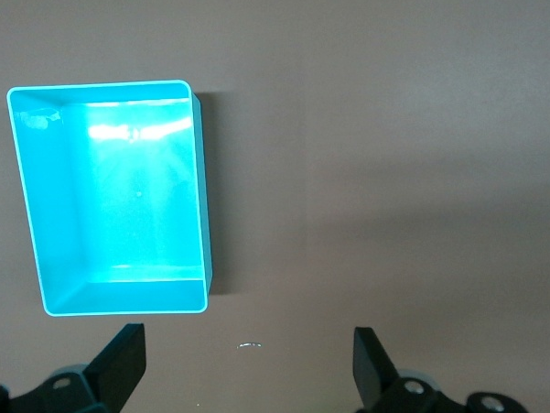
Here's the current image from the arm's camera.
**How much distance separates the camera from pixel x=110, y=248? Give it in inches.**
around 23.5 inches

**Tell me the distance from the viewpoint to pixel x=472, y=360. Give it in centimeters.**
around 63.8 centimeters

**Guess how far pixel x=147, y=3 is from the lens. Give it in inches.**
around 20.8 inches

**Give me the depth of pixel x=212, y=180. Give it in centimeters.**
around 57.8 centimeters

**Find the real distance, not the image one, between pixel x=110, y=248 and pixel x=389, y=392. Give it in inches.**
around 23.0 inches

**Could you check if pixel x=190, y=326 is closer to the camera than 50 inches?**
yep

